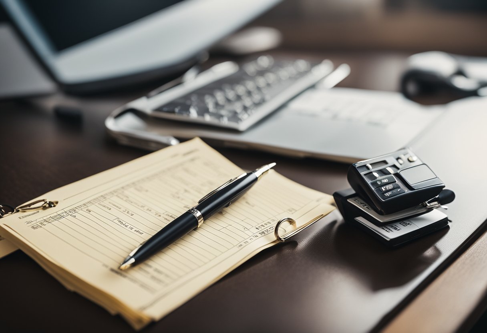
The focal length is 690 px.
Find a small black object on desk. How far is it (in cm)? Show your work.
Position in the image: (394, 198)
Endpoints: (335, 192), (450, 202)
Apparent size = √((450 − 335)² + (202 − 192)²) = 115 px
True size ≈ 7.0 cm
Distance = focal length × true size ÷ apparent size = 690 × 7.0 ÷ 115 = 42.0 cm
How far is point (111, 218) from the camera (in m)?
0.428
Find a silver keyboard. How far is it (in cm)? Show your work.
Position in the image: (238, 92)
Endpoints: (150, 112), (331, 69)
Apparent size = √((331 − 150)² + (112 − 69)²) = 186 px
True size ≈ 16.8 cm
Distance = focal length × true size ÷ apparent size = 690 × 16.8 ÷ 186 = 62.3 cm
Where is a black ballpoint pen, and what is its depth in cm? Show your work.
Position in the image: (196, 215)
Endpoints: (119, 268), (274, 163)
Apparent size = √((274 − 119)² + (268 − 163)²) = 187 px
True size ≈ 11.3 cm
Distance = focal length × true size ÷ apparent size = 690 × 11.3 ÷ 187 = 41.7 cm
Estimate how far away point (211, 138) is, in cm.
54.9
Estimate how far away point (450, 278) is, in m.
0.380
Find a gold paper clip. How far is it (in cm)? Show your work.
Position in the image: (295, 230)
Endpoints: (274, 234), (324, 216)
Apparent size = √((324 − 274)² + (234 − 216)²) = 53 px
True size ≈ 3.2 cm
Distance = focal length × true size ÷ apparent size = 690 × 3.2 ÷ 53 = 41.7 cm
